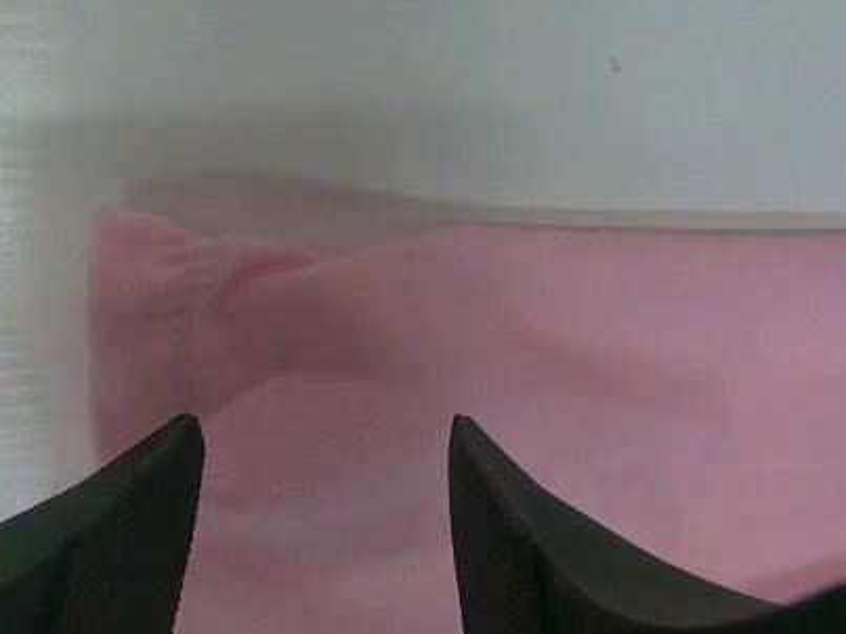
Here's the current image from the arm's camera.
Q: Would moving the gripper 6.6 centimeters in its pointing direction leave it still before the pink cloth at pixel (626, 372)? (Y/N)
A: N
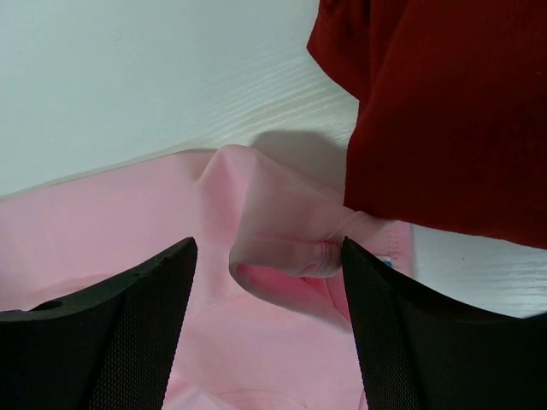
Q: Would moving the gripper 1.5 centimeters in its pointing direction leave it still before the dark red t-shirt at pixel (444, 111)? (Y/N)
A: Y
